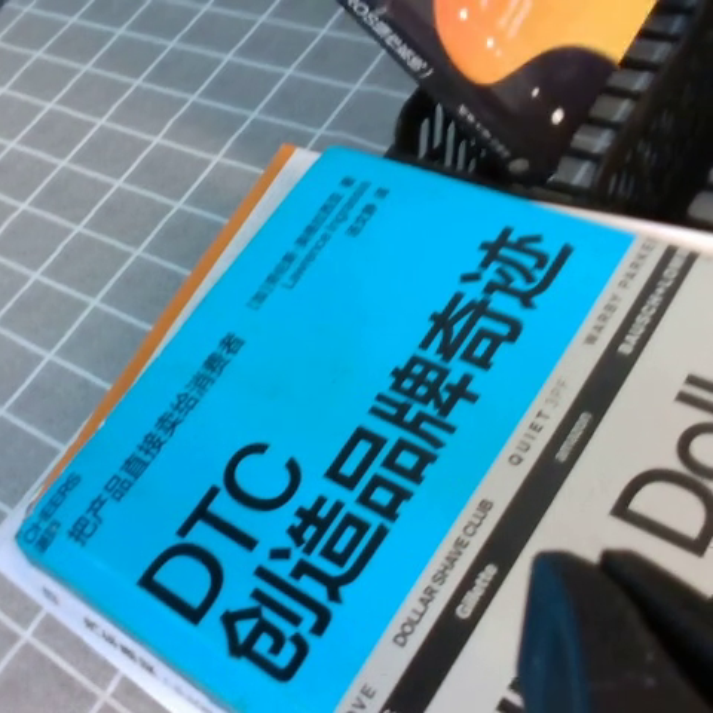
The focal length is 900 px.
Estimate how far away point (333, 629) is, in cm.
22.5
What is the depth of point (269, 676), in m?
0.22
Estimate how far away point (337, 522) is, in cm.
24.0
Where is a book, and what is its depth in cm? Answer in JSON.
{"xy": [418, 635], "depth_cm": 21.9}
